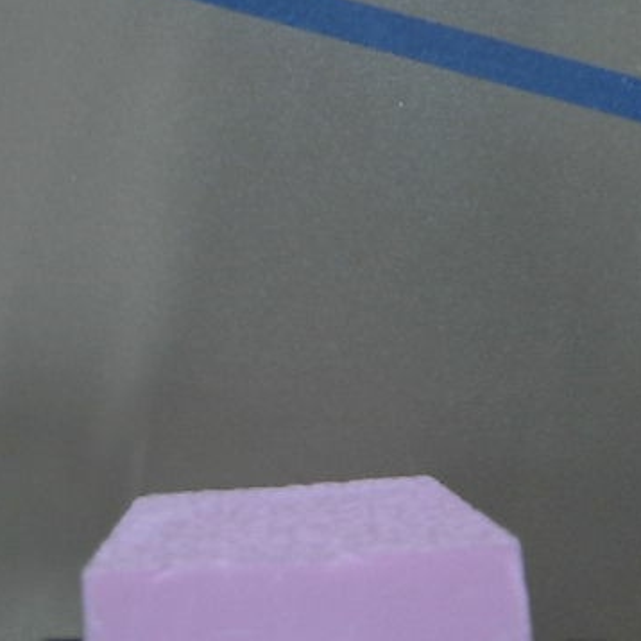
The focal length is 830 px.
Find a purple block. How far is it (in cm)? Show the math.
Position in the image: (366, 559)
Edge pixels: (92, 558), (521, 558)
Size in the image = 521 - 92 = 429 px
Real size ≈ 6.0 cm
Depth = focal length · real size / size in the image = 830 · 6.0 / 429 = 11.6 cm
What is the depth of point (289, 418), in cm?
17.4
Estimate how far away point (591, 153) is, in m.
0.18
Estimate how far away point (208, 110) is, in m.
0.19
